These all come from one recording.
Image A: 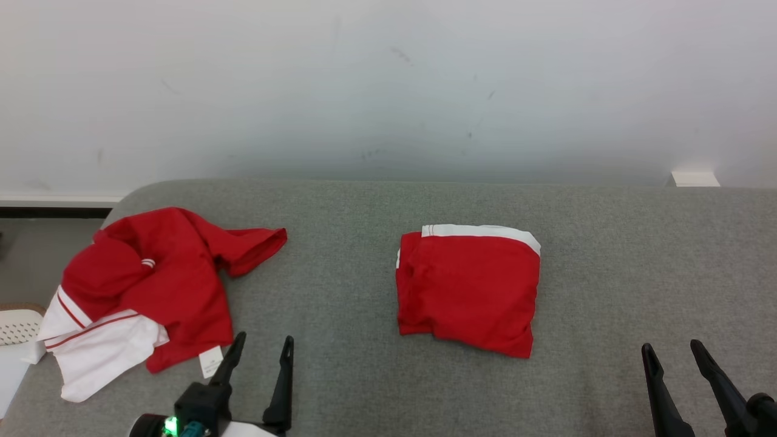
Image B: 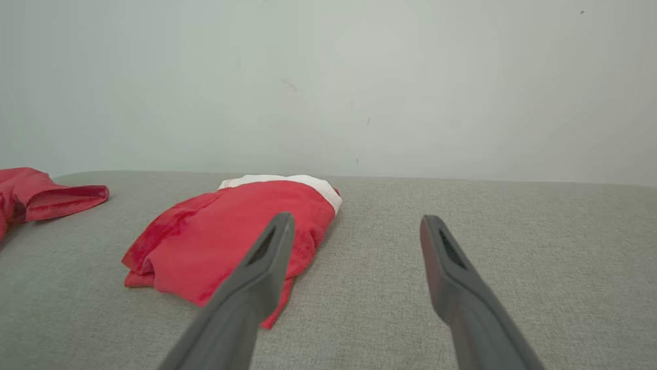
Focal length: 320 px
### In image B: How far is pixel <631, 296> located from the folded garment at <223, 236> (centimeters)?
about 34.2 centimetres

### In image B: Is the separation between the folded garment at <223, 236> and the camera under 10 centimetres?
no

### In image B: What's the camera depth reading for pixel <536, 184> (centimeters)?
about 40.6 centimetres

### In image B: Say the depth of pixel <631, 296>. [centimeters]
about 22.5 centimetres

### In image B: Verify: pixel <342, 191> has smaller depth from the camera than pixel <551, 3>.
yes

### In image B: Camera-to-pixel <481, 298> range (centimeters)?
about 7.1 centimetres

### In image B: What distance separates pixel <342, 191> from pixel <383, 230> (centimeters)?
about 10.6 centimetres

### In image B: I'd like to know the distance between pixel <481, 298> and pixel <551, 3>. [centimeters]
about 63.5 centimetres

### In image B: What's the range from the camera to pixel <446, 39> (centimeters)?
about 56.8 centimetres

